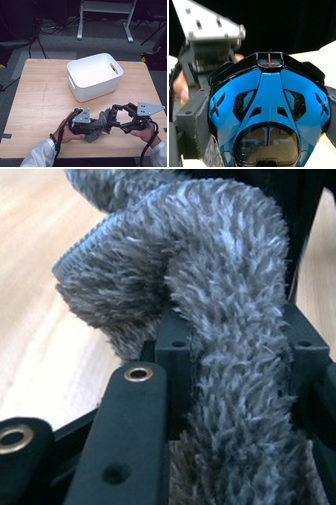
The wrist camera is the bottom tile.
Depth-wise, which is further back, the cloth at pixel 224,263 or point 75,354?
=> Point 75,354.
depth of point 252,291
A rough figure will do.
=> About 9 centimeters.
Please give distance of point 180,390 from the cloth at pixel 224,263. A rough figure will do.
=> About 4 centimeters.
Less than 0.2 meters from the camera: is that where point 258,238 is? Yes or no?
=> Yes.
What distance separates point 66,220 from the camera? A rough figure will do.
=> About 37 centimeters.
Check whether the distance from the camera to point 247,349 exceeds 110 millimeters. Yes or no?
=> No.
